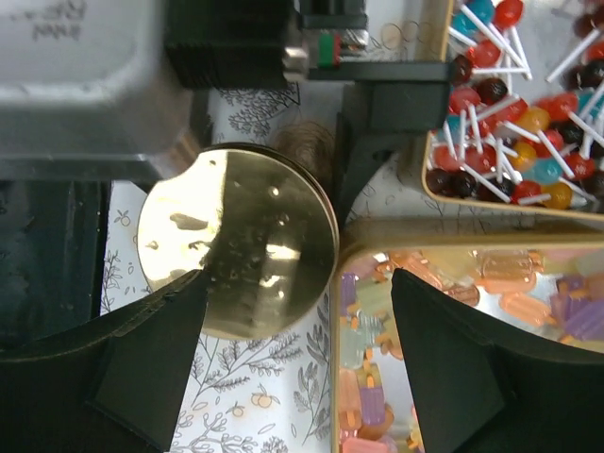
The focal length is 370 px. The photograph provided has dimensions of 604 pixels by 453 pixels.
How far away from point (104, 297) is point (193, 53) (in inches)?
8.90

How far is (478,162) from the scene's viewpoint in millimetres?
193

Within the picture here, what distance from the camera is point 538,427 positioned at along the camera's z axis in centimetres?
6.0

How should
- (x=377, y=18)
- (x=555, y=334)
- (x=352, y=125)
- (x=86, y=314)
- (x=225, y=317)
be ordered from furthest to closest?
(x=86, y=314)
(x=555, y=334)
(x=377, y=18)
(x=225, y=317)
(x=352, y=125)

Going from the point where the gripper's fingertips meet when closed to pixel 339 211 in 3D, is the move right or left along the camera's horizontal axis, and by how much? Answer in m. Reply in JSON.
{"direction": "right", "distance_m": 0.020}

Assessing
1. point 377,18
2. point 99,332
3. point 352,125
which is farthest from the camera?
point 377,18

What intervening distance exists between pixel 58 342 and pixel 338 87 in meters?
0.175

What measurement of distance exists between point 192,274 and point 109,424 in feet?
0.218

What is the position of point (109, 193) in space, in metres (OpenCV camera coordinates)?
(-0.115, -0.022, 0.220)

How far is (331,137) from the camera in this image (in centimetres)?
20.7

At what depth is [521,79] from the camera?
0.194 metres

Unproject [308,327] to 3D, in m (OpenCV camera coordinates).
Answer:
(0.004, 0.061, 0.233)

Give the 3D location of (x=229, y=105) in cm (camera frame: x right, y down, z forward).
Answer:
(-4.0, -6.9, 20.5)

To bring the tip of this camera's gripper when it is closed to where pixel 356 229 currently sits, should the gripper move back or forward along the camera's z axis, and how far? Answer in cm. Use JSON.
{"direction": "forward", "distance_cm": 5.2}

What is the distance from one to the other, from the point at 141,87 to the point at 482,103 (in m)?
0.188

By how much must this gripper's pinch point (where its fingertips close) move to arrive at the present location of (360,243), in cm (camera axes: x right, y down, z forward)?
(2.8, -1.3, 2.1)

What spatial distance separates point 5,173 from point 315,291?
0.115 meters

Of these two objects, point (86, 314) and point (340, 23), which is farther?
point (86, 314)

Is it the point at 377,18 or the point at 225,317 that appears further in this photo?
the point at 377,18

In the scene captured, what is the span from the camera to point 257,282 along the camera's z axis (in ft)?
0.507

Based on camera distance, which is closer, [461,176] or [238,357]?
[461,176]

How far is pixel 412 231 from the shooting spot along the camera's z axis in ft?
0.640

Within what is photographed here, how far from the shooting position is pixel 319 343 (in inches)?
9.29

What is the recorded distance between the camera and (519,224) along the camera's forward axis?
0.215 meters

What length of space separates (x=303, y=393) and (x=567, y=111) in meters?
0.223

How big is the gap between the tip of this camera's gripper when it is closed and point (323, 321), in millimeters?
92

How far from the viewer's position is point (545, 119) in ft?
0.618
